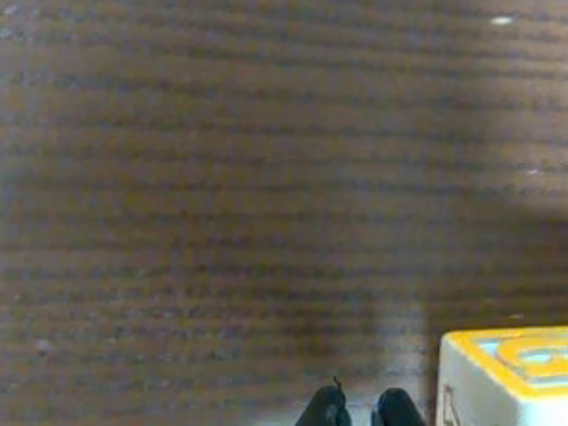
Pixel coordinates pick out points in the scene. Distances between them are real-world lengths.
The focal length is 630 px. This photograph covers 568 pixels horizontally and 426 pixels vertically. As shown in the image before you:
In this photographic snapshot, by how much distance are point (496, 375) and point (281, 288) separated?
1.44 inches

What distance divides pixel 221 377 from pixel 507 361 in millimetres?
46

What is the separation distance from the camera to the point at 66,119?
96 millimetres

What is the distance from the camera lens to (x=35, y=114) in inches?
3.77

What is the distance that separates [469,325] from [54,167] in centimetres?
7.3

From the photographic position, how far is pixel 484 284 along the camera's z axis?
108mm

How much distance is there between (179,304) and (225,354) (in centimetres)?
1.1

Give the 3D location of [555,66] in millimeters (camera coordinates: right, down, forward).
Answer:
(48, -26, 105)

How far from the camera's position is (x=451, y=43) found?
0.102 m

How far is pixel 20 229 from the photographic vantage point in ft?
0.320

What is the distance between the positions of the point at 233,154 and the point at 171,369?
3.6 cm

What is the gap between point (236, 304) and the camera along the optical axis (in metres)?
0.103

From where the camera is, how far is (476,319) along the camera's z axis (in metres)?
0.109

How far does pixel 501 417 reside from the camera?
8.3cm

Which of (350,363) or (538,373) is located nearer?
(538,373)

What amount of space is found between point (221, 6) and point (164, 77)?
14mm

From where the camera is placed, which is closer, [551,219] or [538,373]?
[538,373]

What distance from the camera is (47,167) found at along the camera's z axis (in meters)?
0.097

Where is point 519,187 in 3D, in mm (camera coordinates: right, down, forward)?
(42, -5, 107)

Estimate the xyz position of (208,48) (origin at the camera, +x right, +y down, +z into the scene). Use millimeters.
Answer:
(-11, -25, 98)
